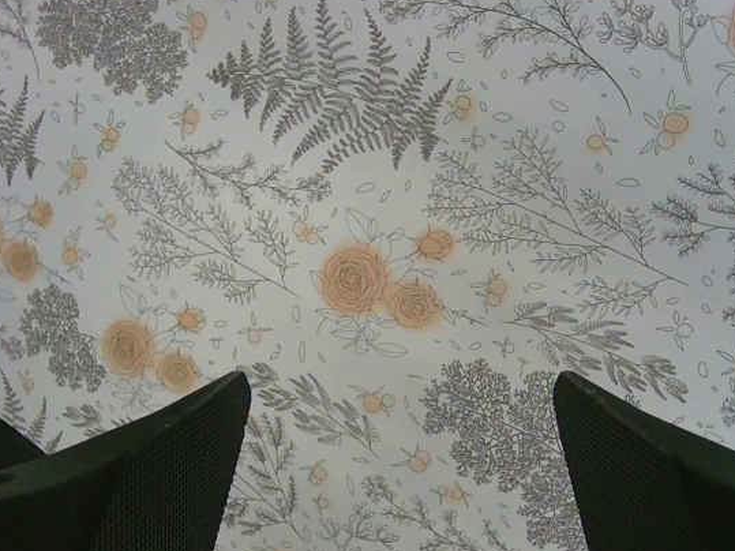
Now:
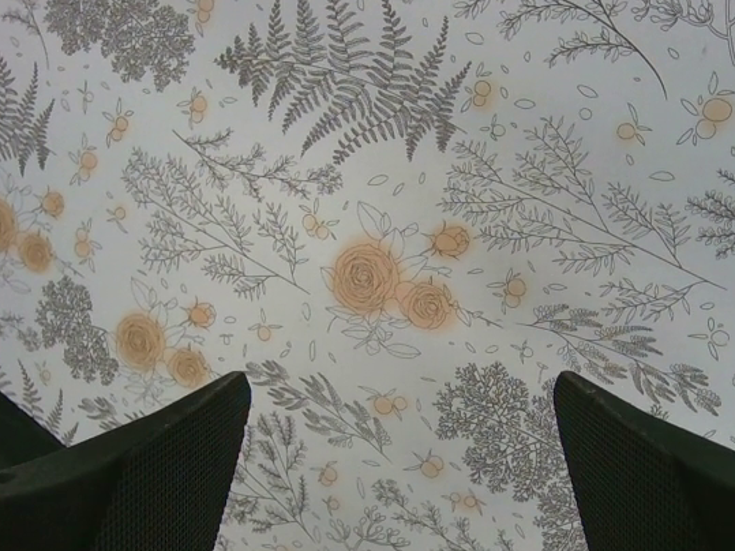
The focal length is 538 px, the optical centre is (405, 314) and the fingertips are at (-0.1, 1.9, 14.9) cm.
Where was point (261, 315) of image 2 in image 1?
[252, 318]
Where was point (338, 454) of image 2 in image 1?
[328, 453]
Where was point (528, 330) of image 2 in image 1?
[509, 327]
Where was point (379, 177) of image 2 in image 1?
[367, 185]
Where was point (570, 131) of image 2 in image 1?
[544, 142]
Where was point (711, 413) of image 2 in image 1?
[679, 401]
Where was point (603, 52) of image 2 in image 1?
[572, 71]
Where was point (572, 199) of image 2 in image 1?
[547, 204]
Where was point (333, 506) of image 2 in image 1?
[323, 505]
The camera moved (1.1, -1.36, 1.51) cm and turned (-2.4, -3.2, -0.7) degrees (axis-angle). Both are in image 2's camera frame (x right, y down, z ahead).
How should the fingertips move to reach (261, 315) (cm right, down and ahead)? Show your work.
Same point in image 1: (252, 318)
Lens distortion: small
With the camera's turn undone = (252, 318) rotated by (2.4, 3.2, 0.7) degrees = (284, 294)
Disparity in x = 284 - 261 = 23 px
Pixels from centre = 284 - 405 = -121 px
Depth = (focal length · move right - pixels from centre · move ahead) / disparity = (538 · 1.1 - (-121) · 1.51) / 23 = (591.8 - (-182.71)) / 23 = 774.51 / 23 = 33.7 cm
Right of the camera = (x - centre x) · depth / focal length = (261 - 405) · 33.7 / 538 = -9.0 cm
Down from the camera = (y - centre y) · depth / focal length = (315 - 314) · 33.7 / 538 = 0.1 cm
Offset = (right, down, depth) - fingertips = (-9.0, 0.1, 33.7) - (-0.1, 1.9, 14.9) = (-8.9, -1.8, 18.8) cm
Between the fingers? no
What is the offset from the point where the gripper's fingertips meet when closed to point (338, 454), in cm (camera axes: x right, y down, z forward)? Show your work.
Same point in image 1: (328, 453)
Lens distortion: small
With the camera's turn undone = (328, 453) rotated by (2.4, 3.2, 0.7) degrees = (358, 428)
Disparity in y = 428 - 454 = -26 px
Pixels from centre = 428 - 314 = 114 px
Depth = (focal length · move down - pixels from centre · move ahead) / disparity = (538 · (-1.36) - 114 · 1.51) / (-26) = (-731.68 - 172.14) / (-26) = -903.82 / (-26) = 34.8 cm
Right of the camera = (x - centre x) · depth / focal length = (338 - 405) · 34.8 / 538 = -4.3 cm
Down from the camera = (y - centre y) · depth / focal length = (454 - 314) · 34.8 / 538 = 9.1 cm
Offset = (right, down, depth) - fingertips = (-4.3, 9.1, 34.8) - (-0.1, 1.9, 14.9) = (-4.2, 7.2, 19.9) cm
Between the fingers? no
